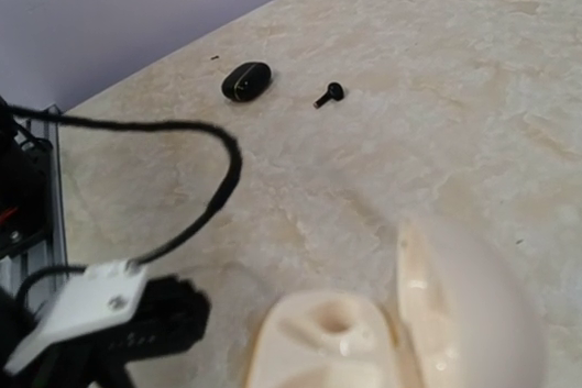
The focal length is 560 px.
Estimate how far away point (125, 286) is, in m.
0.241
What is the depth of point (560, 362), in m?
0.269
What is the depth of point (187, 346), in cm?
22.9
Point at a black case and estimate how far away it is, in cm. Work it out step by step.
Location: (245, 80)
Opposite edges: (229, 99), (265, 63)
Span in the image = sqrt((265 - 229)^2 + (99 - 63)^2) = 51 px
Real span ≈ 5.4 cm
Depth = focal length * real span / span in the image = 560 * 5.4 / 51 = 59.3 cm
